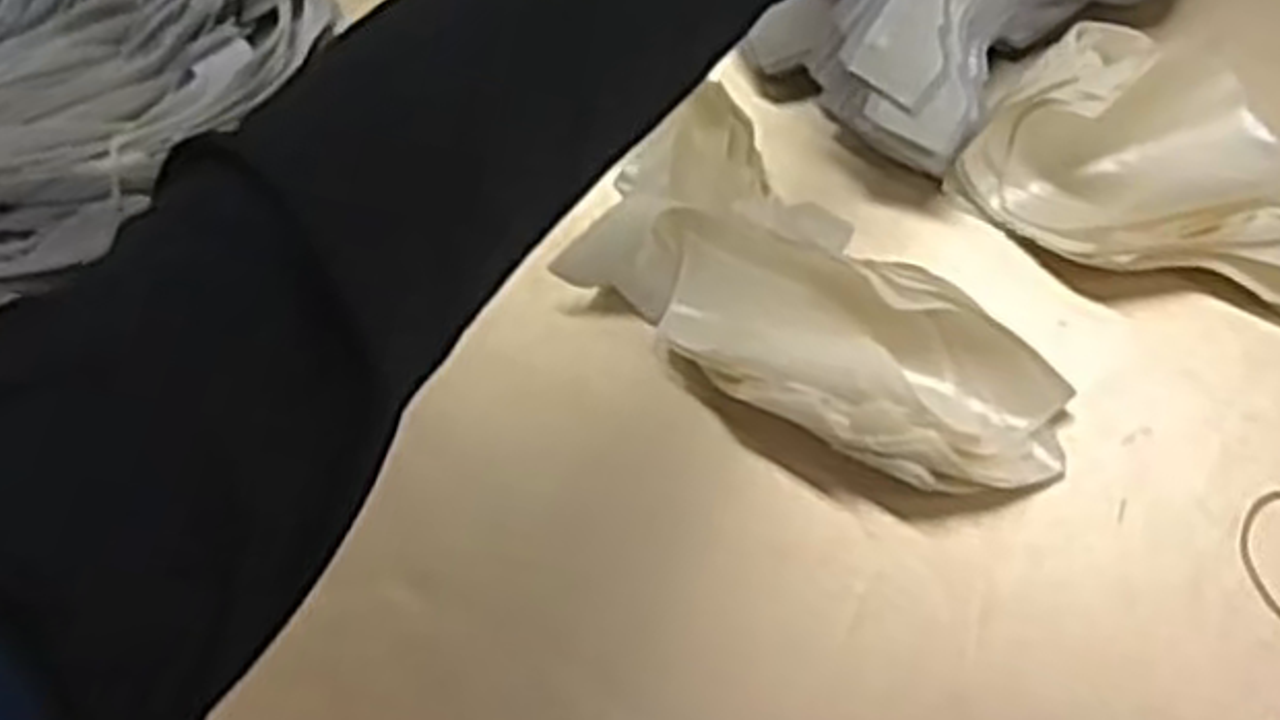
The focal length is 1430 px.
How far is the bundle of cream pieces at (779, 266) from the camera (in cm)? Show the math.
Edge pixels: (633, 150), (1037, 490)
True size: about 18.4 cm
Size in the image = sqrt((1037 - 633)^2 + (490 - 150)^2) = 528 px
Depth = focal length * true size / size in the image = 1430 * 18.4 / 528 = 49.8 cm
